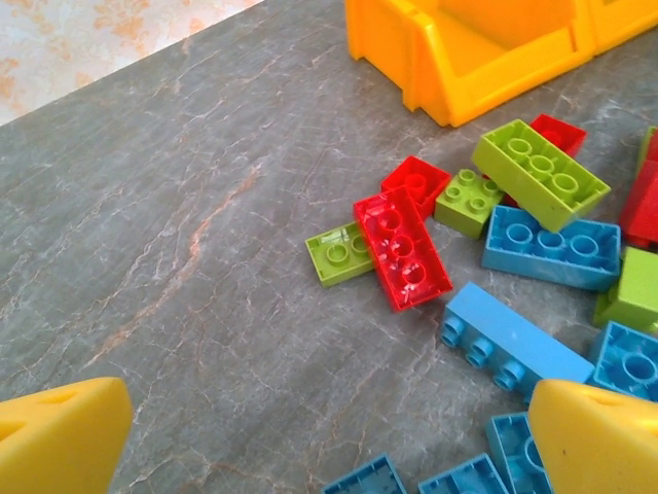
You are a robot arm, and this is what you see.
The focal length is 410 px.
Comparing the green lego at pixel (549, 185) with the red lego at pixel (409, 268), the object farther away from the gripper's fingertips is the green lego.
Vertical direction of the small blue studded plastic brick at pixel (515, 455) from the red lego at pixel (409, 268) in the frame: down
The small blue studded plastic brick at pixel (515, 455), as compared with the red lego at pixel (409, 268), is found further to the right in the image.
